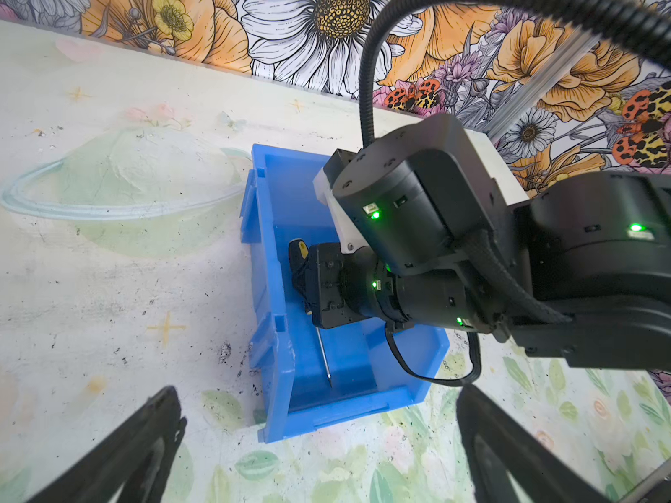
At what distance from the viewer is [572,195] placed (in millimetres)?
141

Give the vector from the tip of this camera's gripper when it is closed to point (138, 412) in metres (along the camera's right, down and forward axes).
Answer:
(-0.050, -0.006, -0.017)

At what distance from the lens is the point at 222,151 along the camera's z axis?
1.308ft

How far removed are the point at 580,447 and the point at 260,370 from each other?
0.443 metres

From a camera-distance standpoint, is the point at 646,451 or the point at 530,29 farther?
the point at 530,29

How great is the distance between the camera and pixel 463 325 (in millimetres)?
171

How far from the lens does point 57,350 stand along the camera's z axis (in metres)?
0.225

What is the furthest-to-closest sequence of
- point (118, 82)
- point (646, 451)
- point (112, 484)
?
point (646, 451) > point (118, 82) > point (112, 484)

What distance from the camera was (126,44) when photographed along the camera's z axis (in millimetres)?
451

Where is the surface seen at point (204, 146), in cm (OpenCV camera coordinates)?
(-18.8, -14.1, 39.0)

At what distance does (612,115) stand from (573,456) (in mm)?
638

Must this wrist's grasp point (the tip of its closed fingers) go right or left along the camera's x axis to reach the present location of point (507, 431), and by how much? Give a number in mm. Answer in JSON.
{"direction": "right", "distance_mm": 50}

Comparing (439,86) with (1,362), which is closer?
(1,362)

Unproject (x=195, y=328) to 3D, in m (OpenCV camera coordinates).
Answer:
(-0.140, 0.072, 0.276)

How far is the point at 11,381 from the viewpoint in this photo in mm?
206

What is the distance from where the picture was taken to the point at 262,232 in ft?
0.750

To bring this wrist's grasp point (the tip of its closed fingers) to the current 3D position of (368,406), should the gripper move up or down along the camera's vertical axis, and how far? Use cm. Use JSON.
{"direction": "down", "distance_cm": 8.0}

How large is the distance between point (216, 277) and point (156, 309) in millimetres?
63

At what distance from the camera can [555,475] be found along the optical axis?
64mm

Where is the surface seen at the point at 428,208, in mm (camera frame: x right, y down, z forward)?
(43, -19, 134)

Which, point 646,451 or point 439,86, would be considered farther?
point 439,86

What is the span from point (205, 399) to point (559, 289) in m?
0.271

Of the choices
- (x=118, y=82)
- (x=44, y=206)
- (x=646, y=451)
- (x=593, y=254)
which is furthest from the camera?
(x=646, y=451)

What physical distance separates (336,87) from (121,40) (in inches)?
15.73

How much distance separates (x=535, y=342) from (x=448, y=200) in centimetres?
7.9

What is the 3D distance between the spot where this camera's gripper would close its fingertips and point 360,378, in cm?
24.1

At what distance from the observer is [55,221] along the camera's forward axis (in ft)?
0.880
